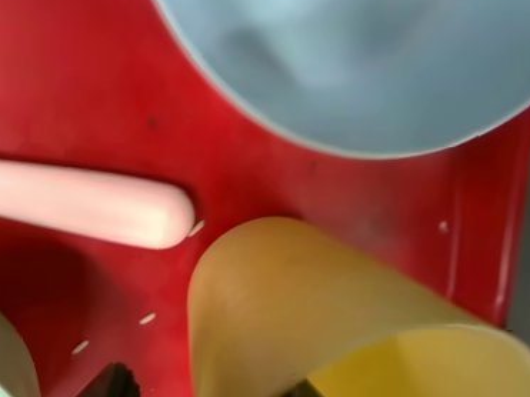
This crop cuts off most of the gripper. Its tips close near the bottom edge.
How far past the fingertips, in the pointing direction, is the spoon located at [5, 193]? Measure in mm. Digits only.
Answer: 55
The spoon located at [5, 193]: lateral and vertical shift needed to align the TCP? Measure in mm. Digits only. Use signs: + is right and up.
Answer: (-58, 20)
